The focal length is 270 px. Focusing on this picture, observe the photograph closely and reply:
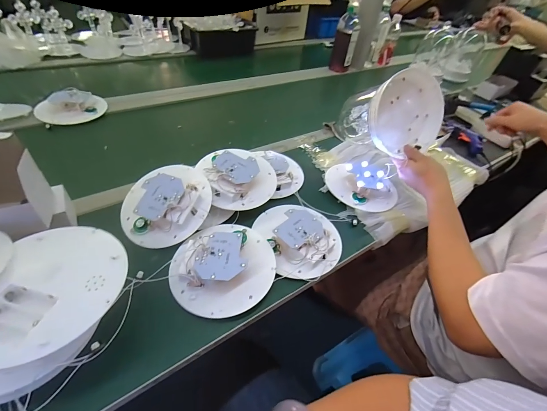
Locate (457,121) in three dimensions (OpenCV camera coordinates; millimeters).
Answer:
(559, -257, 822)

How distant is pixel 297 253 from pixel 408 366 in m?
0.384

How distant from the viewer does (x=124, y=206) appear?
0.450 meters

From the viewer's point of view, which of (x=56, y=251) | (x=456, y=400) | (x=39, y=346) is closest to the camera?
(x=456, y=400)

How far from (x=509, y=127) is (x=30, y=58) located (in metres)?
1.302

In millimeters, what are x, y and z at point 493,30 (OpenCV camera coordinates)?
(794, -632, 978)

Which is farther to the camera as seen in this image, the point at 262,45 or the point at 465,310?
the point at 262,45

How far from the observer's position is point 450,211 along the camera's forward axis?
1.452 ft

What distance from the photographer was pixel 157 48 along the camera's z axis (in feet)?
3.165

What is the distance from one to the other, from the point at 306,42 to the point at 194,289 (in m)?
1.307

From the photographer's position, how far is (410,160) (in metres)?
0.494

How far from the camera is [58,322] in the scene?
250 millimetres

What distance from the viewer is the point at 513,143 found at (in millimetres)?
731

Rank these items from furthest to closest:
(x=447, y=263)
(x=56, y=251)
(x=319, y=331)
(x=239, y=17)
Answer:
(x=319, y=331) > (x=239, y=17) > (x=447, y=263) > (x=56, y=251)

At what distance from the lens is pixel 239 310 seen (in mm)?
357

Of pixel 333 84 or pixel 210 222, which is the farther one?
pixel 333 84

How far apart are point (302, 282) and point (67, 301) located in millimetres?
282

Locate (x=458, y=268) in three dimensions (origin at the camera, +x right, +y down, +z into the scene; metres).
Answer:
(0.269, 0.091, 0.394)

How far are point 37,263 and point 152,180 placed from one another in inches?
7.51

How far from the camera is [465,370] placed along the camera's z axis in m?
0.458

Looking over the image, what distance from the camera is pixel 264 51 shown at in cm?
116.9

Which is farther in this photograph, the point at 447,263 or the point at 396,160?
the point at 396,160

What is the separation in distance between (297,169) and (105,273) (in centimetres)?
39.9
